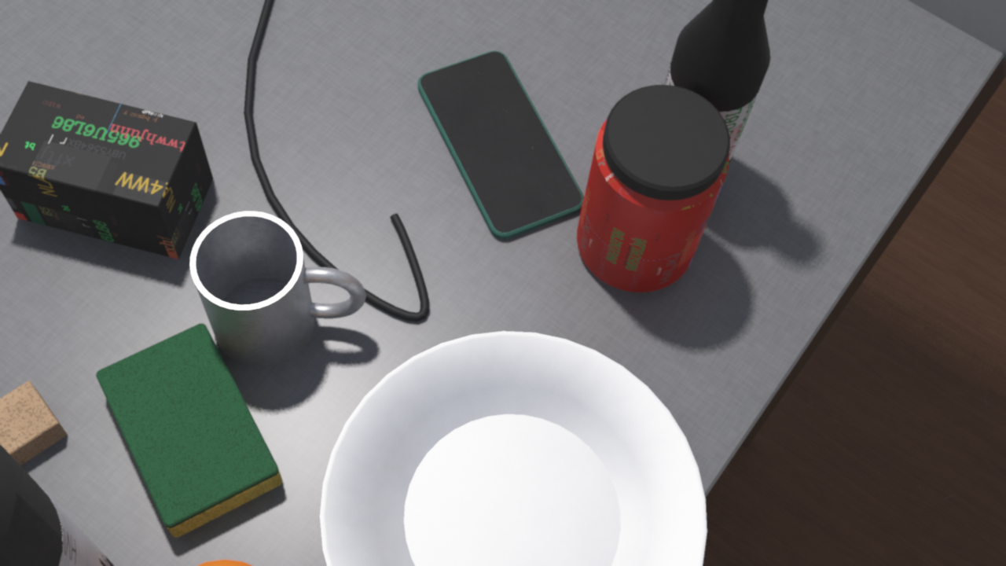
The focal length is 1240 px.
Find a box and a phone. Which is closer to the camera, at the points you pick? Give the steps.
Box: at (103, 169), depth ~ 79.6 cm
Phone: at (500, 145), depth ~ 89.6 cm
Comparison: 79.6 < 89.6
Closer to the camera: box
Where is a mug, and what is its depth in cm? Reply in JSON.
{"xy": [256, 274], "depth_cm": 83.9}
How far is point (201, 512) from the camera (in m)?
0.749
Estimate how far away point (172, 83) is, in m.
0.915
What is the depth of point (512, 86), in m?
0.920
